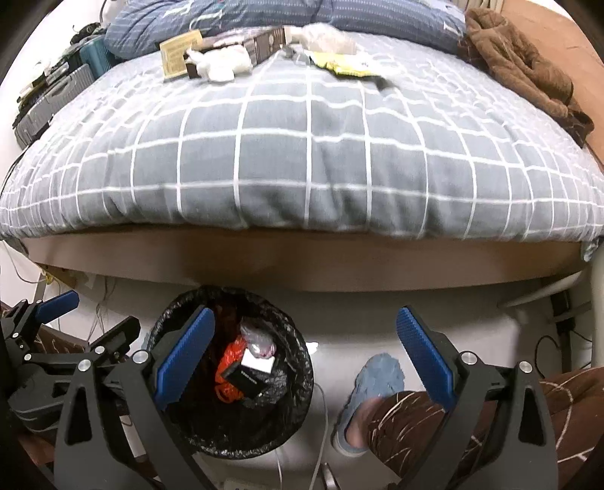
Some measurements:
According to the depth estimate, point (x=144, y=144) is 5.7 inches from the camera.
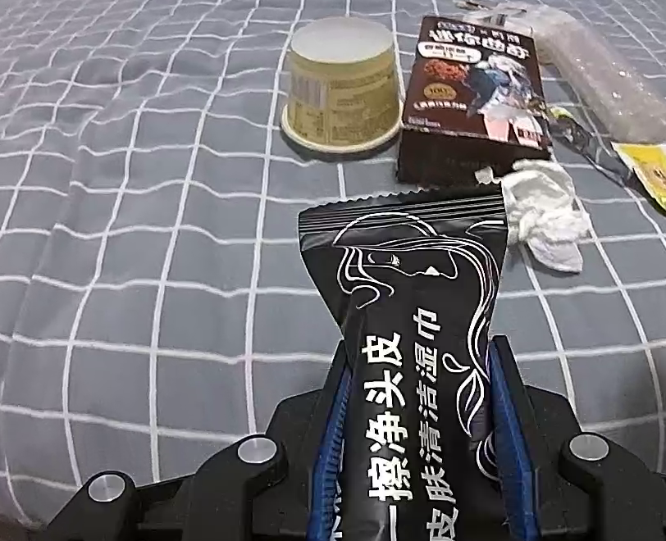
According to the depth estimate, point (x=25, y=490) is 8.3 inches from the camera.
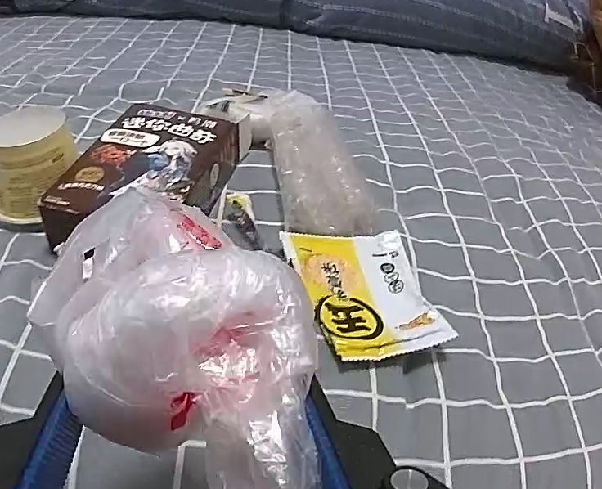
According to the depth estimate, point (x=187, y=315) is 3.6 inches from the camera.
